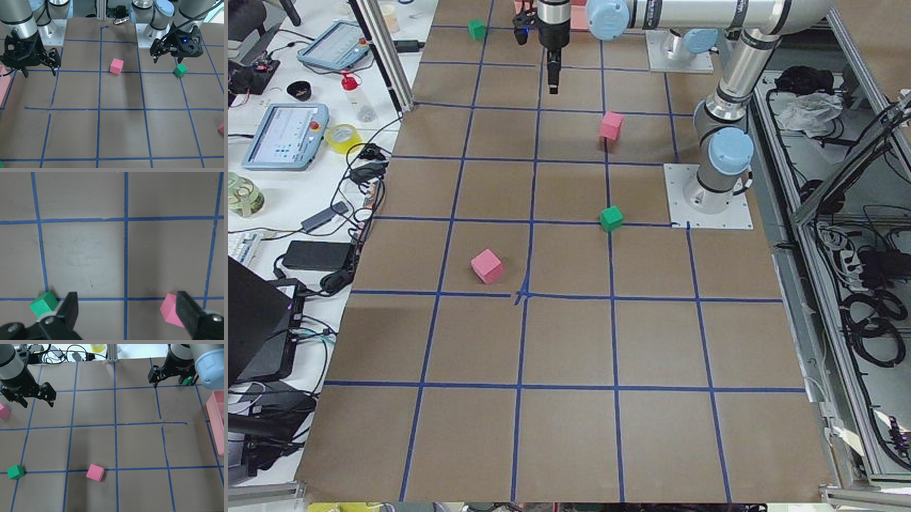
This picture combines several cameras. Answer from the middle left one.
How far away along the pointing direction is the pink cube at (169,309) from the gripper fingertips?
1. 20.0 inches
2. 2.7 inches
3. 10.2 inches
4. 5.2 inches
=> 3
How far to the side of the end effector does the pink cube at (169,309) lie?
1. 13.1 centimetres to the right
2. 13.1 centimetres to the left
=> 1
